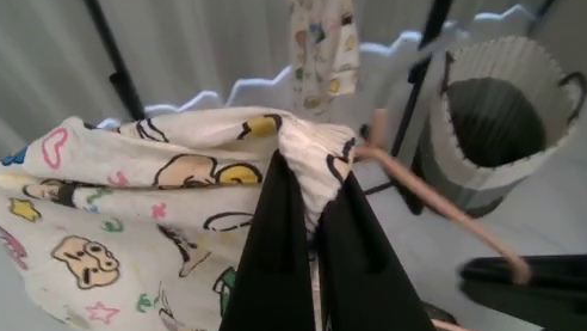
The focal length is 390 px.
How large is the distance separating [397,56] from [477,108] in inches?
20.03

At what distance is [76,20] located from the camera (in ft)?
3.849

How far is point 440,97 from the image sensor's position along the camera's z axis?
1.055m

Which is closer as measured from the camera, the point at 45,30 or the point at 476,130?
the point at 45,30

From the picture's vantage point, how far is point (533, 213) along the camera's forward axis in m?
1.356

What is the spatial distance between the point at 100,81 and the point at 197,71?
367mm

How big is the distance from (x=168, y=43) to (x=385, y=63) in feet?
3.126

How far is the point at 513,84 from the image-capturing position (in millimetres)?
1286

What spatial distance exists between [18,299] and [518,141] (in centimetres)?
169.5

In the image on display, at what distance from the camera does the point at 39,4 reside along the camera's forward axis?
1.086 m

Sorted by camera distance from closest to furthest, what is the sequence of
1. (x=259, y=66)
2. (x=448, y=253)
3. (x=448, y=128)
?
(x=448, y=128)
(x=448, y=253)
(x=259, y=66)

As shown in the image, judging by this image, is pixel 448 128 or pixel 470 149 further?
pixel 470 149

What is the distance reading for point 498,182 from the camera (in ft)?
3.283

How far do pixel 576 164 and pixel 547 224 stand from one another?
303 millimetres

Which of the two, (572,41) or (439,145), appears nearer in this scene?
(439,145)

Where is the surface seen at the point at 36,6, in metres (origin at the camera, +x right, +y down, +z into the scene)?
(-0.763, -0.473, 1.087)

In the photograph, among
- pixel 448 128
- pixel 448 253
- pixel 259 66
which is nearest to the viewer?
pixel 448 128

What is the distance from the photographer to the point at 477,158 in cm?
142.6

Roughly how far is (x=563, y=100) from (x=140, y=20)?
4.216ft

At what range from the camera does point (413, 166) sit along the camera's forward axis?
136.8cm

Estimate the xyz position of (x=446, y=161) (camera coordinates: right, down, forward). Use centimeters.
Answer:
(40.4, -0.9, 103.7)

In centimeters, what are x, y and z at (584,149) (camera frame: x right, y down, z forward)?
(109.5, -5.8, 149.4)

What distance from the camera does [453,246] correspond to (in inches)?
50.55
